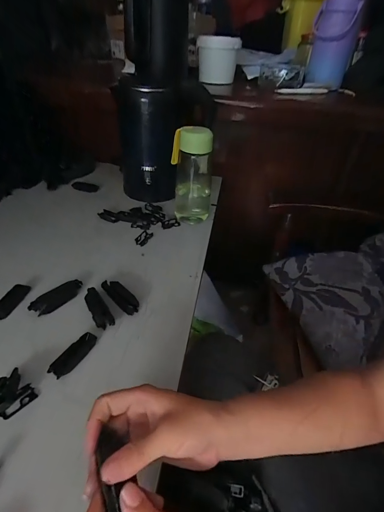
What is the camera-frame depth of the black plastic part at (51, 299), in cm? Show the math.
Edge pixels: (29, 310), (82, 283)
Real span parallel to the image plane ≈ 9.0 cm
Apparent span = sqrt((82 - 29)^2 + (310 - 283)^2) = 59 px
Focal length ≈ 290 px
Depth = focal length * real span / apparent span = 290 * 9.0 / 59 = 44.2 cm
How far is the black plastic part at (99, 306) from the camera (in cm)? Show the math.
Edge pixels: (89, 287), (110, 325)
Real span parallel to the image plane ≈ 6.4 cm
Apparent span = sqrt((110 - 89)^2 + (325 - 287)^2) = 43 px
Depth = focal length * real span / apparent span = 290 * 6.4 / 43 = 43.2 cm
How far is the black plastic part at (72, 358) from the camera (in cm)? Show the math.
Edge pixels: (53, 374), (94, 335)
Real span parallel to the image plane ≈ 7.3 cm
Apparent span = sqrt((94 - 53)^2 + (374 - 335)^2) = 57 px
Depth = focal length * real span / apparent span = 290 * 7.3 / 57 = 37.1 cm
